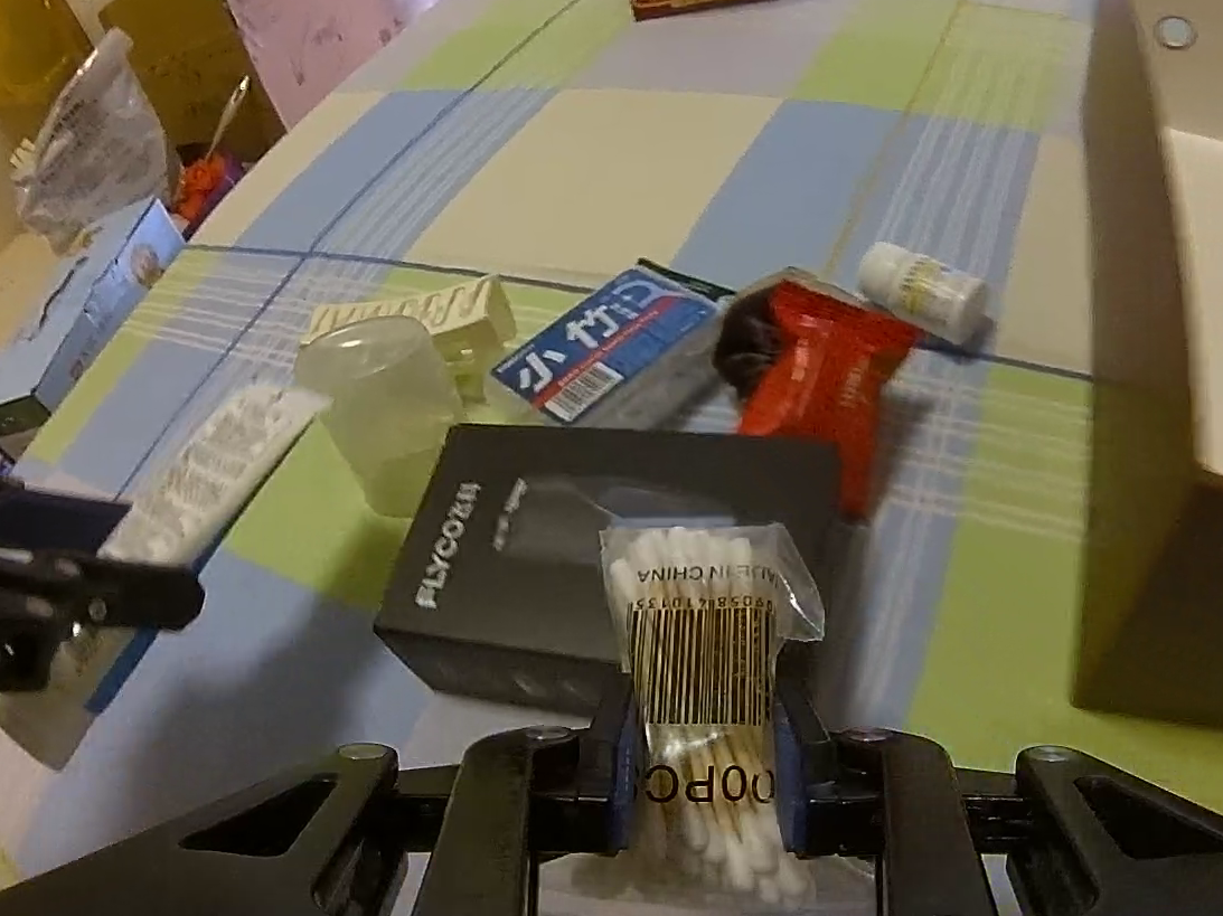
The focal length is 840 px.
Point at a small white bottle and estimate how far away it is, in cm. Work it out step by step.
Location: (922, 289)
Edges: (857, 267), (991, 323)
Apparent size = √((991 - 857)² + (323 - 267)²) = 145 px
Real size ≈ 5.7 cm
Depth = focal length × real size / apparent size = 840 × 5.7 / 145 = 33.0 cm
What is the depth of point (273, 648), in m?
0.278
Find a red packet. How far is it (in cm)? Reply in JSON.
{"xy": [822, 385], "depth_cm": 26.5}
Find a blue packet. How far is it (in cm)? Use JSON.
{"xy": [611, 346], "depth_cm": 30.3}
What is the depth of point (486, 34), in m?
0.553
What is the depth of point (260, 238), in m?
0.444
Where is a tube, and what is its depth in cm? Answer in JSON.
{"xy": [201, 473], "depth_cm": 23.1}
